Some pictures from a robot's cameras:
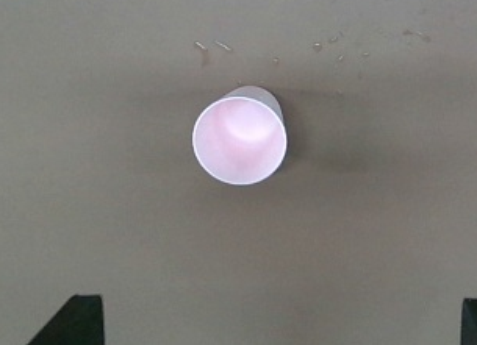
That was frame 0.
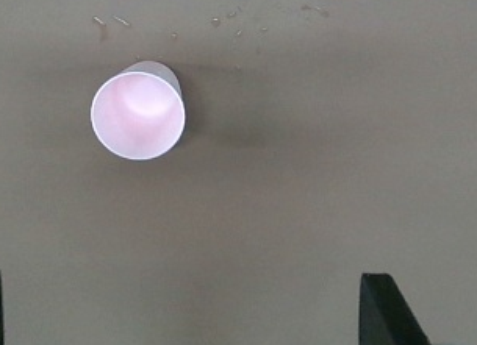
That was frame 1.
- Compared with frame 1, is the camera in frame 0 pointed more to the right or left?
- left
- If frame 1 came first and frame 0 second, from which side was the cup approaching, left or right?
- left
